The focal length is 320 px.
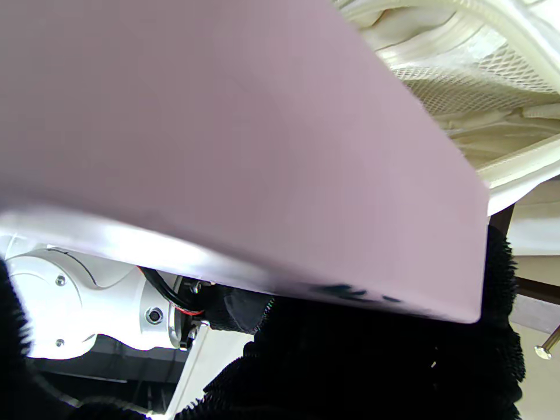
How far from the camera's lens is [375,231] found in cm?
6.6

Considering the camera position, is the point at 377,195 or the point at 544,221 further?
the point at 544,221

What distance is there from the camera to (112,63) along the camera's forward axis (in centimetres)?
4.4

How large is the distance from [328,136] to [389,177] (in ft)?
0.061

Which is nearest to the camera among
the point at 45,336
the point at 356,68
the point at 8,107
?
the point at 8,107

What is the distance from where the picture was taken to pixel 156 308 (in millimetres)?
229

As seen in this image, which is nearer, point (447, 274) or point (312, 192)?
point (312, 192)

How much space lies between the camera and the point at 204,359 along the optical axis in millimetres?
772

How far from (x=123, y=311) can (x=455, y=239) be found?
0.729ft

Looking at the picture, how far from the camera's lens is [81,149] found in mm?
42

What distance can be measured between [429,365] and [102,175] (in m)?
0.093

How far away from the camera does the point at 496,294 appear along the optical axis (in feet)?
0.307

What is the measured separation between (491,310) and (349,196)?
2.64 inches

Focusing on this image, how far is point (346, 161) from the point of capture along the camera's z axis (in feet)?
0.206

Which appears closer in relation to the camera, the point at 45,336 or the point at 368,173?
the point at 368,173

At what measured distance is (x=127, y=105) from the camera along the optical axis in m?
0.045

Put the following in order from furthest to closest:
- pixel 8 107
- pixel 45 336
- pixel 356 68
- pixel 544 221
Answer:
pixel 544 221 → pixel 45 336 → pixel 356 68 → pixel 8 107

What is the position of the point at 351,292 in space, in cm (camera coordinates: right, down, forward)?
(1.5, 1.8, 6.7)

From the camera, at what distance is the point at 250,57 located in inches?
2.09

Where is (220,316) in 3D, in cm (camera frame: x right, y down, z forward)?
(-4.3, 7.8, 23.3)

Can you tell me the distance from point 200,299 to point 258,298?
0.048 meters

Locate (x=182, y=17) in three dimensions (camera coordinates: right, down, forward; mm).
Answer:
(-14, -28, 48)

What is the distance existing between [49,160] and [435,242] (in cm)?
7.8
